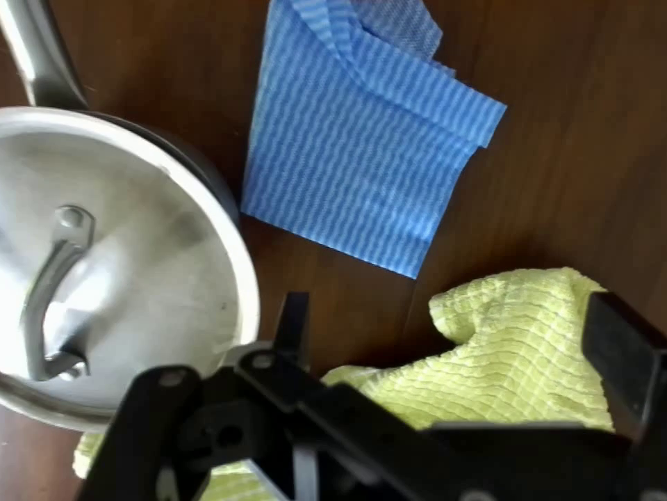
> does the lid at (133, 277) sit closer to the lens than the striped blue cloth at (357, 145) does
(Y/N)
Y
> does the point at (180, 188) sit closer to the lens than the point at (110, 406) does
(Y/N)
Y
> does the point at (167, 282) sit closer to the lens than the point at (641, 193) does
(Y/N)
Y
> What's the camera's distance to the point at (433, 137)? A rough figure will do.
342 millimeters
